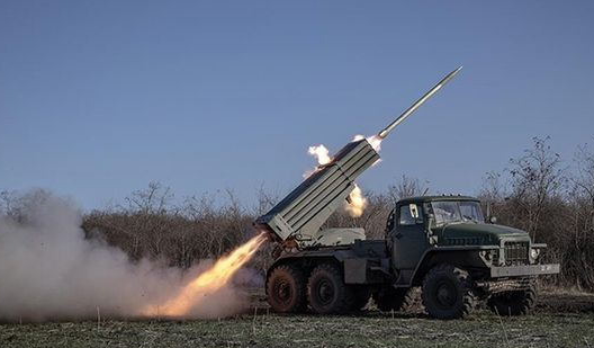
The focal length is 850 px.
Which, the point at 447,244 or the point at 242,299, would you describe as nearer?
the point at 447,244

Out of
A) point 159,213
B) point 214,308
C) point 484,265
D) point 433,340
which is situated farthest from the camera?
point 159,213

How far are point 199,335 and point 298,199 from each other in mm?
5940

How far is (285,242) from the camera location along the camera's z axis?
21.2m

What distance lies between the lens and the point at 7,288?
1881cm

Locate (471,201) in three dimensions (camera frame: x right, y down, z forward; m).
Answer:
(4.05, 0.62, 19.70)

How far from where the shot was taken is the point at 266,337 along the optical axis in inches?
576

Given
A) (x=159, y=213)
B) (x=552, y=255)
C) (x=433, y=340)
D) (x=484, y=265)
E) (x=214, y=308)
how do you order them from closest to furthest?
(x=433, y=340), (x=484, y=265), (x=214, y=308), (x=552, y=255), (x=159, y=213)

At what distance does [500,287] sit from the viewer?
57.7 ft

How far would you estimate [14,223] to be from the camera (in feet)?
65.3

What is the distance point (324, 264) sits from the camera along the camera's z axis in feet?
67.6

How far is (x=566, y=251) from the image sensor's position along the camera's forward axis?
91.2 feet

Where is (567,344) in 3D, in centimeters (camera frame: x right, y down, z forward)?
(422, 265, 1326)

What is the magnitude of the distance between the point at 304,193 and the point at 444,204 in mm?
3369

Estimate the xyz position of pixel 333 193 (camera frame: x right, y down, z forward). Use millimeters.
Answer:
(881, 461, 20567)

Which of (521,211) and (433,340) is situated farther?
(521,211)

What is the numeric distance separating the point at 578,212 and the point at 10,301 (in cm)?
1890

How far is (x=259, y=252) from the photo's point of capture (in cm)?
2974

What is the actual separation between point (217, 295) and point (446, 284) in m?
6.44

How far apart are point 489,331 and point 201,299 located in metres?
8.76

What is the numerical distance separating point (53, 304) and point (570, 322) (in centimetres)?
1119

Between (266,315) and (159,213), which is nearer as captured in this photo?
(266,315)

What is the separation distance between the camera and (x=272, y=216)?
20.2m
